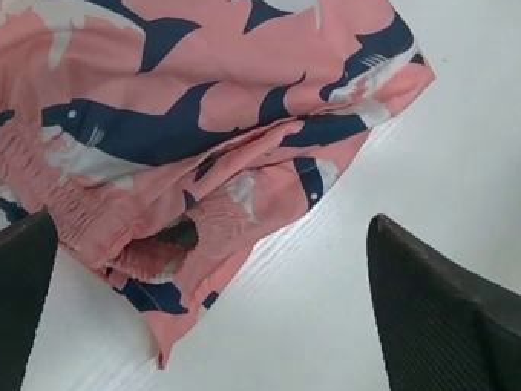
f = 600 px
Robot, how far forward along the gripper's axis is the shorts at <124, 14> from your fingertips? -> 13.7cm
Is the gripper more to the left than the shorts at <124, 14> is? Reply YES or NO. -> NO
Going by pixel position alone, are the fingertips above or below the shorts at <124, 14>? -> below
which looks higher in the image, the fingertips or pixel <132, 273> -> the fingertips
